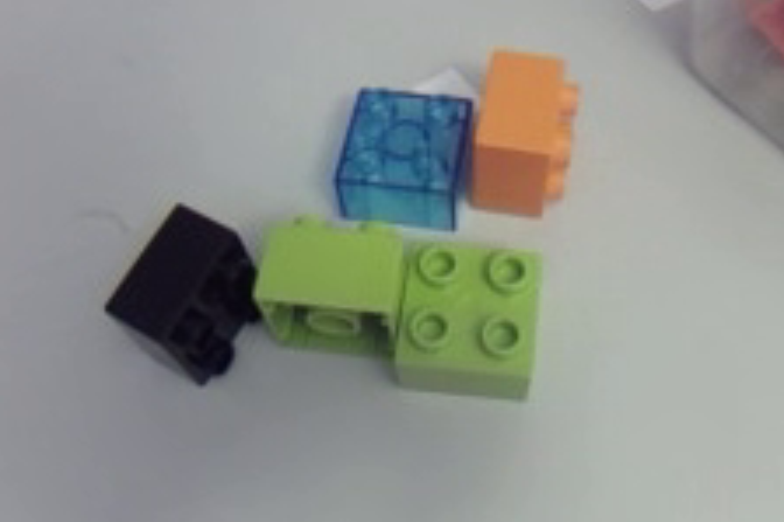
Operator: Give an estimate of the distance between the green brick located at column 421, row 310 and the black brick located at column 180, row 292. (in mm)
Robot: The green brick located at column 421, row 310 and the black brick located at column 180, row 292 are 56 millimetres apart.
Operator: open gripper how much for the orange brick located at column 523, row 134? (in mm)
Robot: The true width of the orange brick located at column 523, row 134 is 24 millimetres.
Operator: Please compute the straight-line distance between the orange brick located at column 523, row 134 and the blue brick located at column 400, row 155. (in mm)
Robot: The distance of the orange brick located at column 523, row 134 from the blue brick located at column 400, row 155 is about 33 millimetres.
